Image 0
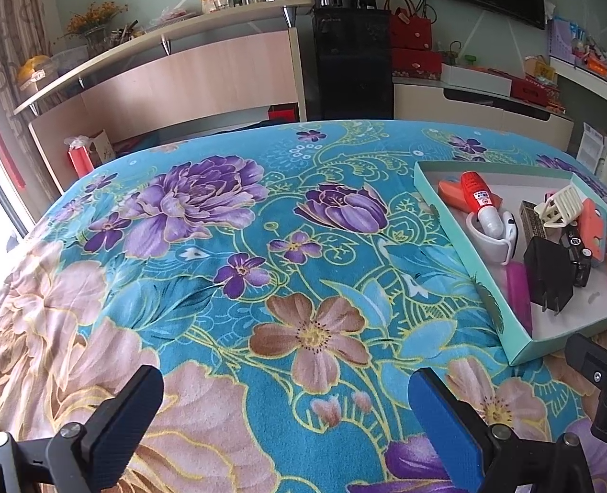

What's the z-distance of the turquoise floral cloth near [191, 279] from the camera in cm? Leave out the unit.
22.8

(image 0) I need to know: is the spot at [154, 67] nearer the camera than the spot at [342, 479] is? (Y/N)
N

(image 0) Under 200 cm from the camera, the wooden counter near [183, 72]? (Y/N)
Y

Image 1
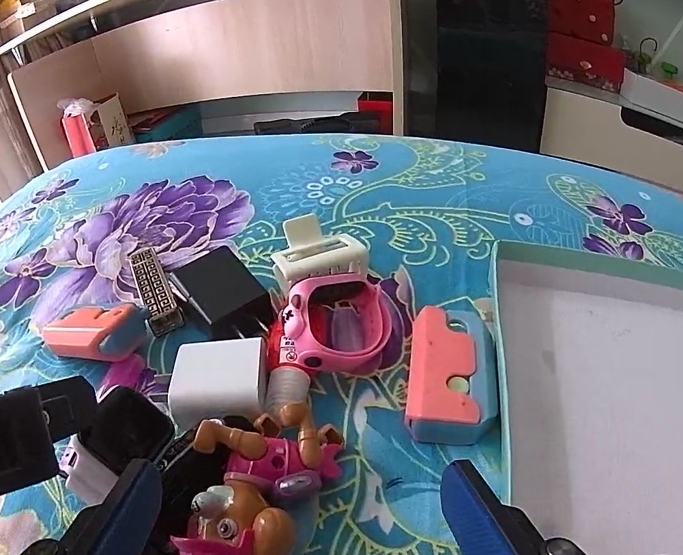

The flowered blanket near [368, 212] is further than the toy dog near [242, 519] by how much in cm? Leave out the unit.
19.8

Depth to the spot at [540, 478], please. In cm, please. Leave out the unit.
15.2

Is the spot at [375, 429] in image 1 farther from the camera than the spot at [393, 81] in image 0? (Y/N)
N

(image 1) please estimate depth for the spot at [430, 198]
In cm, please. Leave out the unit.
32.6

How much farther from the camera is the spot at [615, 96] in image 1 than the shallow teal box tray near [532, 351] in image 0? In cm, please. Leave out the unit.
95.9

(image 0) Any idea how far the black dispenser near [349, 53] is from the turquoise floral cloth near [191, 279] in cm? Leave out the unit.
124.5

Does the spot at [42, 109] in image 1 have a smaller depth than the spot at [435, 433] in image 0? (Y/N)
N

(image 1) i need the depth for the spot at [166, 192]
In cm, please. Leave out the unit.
37.6

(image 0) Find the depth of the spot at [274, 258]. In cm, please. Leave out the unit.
24.0

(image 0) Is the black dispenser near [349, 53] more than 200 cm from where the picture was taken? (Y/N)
N

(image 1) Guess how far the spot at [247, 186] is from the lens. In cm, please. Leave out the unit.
36.2

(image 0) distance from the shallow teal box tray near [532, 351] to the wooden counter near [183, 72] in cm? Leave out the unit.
162.3

